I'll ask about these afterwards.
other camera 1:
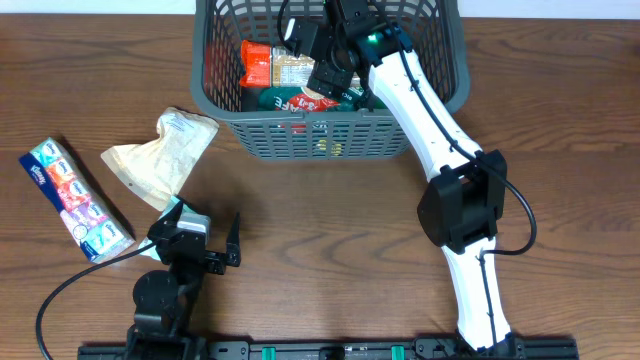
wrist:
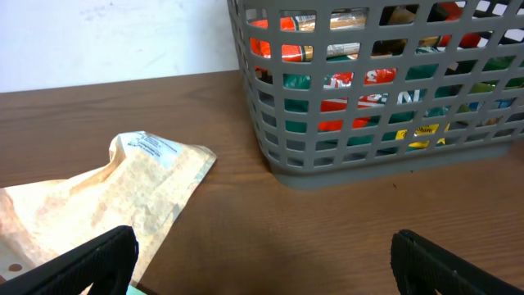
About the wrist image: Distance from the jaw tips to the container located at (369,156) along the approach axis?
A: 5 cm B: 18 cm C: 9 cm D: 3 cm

B

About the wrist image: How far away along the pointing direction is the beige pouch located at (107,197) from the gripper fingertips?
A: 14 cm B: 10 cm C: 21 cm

A

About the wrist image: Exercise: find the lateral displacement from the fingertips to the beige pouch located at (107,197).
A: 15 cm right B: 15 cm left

B

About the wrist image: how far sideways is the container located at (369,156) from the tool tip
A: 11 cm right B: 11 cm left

A

